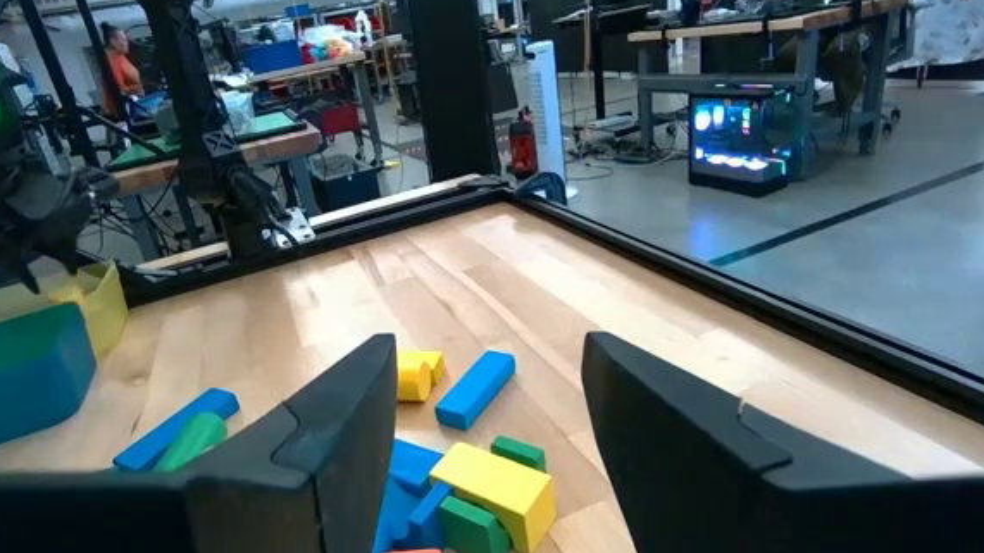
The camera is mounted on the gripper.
Relative to where the jaws point in the wrist view, the green block at (478, 538) is 16.5 centimeters down.
The vertical component of the long blue block at (471, 397)'s offset from the gripper axis, in the wrist image, is 16.1 centimeters down.
For a straight-on approach to the green bar at (202, 434), shift the end effector 17.0 centimeters to the left and 18.6 centimeters down.
The forward distance from the fingertips along the approach axis to the green bar at (202, 434) is 22.6 centimeters.
